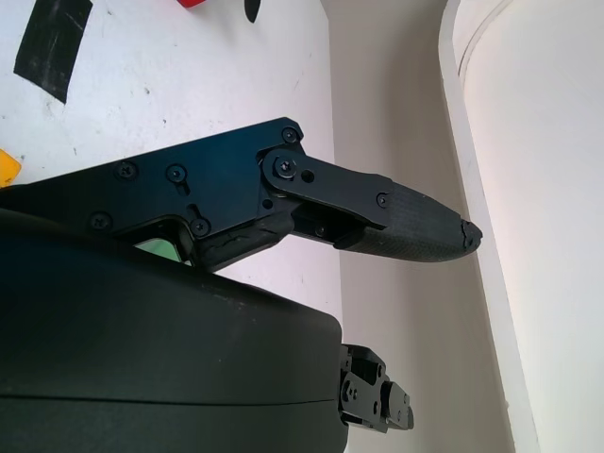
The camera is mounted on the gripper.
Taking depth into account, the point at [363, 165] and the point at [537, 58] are 39.7 cm apart.
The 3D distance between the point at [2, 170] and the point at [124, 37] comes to 18.0 cm.
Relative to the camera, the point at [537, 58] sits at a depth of 72.6 cm.
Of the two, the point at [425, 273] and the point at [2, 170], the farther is the point at [425, 273].
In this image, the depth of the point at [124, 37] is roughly 27.4 cm.
